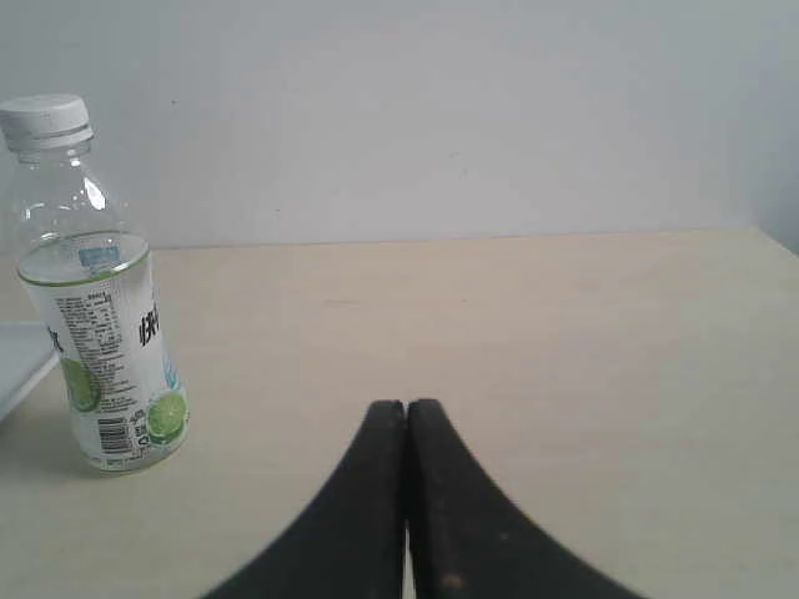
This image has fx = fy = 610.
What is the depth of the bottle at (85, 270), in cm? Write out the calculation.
Physical span ≈ 21.6 cm
Edges: (41, 95), (135, 468)
Apparent span = √((135 - 41)² + (468 - 95)²) = 385 px
Depth = focal length · physical span / apparent span = 610 · 21.6 / 385 = 34.2 cm
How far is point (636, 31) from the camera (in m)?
0.585
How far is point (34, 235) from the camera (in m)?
0.308
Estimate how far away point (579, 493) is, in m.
0.350
